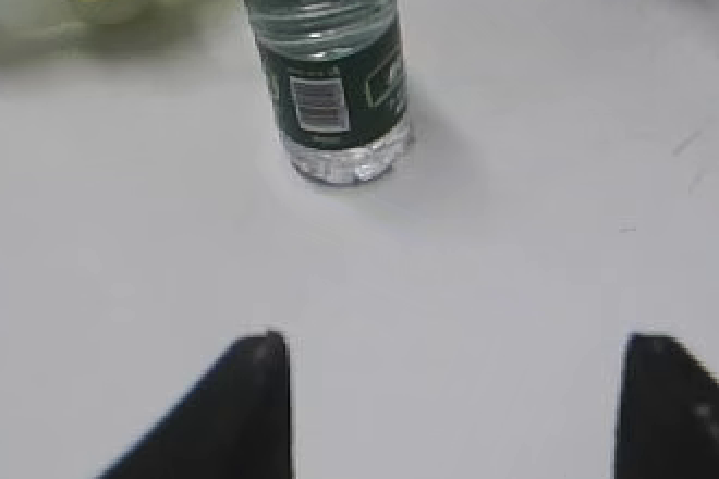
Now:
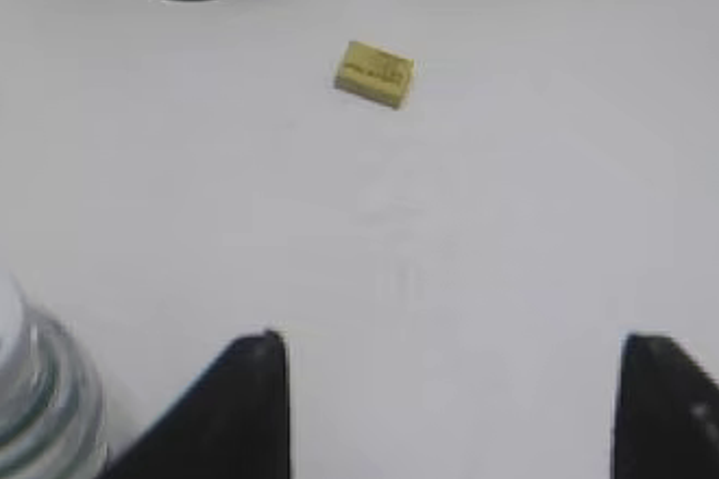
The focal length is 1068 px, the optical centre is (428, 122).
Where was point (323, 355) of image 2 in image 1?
[573, 57]
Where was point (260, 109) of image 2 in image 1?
out of view
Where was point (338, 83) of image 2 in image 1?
out of view
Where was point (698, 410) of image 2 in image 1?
on the gripper
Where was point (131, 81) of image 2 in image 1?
out of view
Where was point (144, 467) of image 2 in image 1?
on the gripper
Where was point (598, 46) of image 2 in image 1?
out of view
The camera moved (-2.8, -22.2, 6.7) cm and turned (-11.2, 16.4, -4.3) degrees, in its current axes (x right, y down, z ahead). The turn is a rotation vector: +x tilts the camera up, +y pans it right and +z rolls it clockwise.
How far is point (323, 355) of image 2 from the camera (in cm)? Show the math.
Match in image 1: (573, 57)
Lens distortion: small
Corrected for the turn = (573, 57) rotated by (11.2, -16.4, 4.3) degrees = (277, -160)
Disparity in y = -160 - 355 = -515 px
Pixels from centre = -160 - 122 = -282 px
Depth = (focal length · move down - pixels from centre · move ahead) / disparity = (1068 · (-22.2) - (-282) · 6.7) / (-515) = (-23709.6 - (-1889.4)) / (-515) = -21820.2 / (-515) = 42.4 cm
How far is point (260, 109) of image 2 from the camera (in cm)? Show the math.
Match in image 1: out of view, so can't triangulate
Estimated depth ≈ 47.9 cm
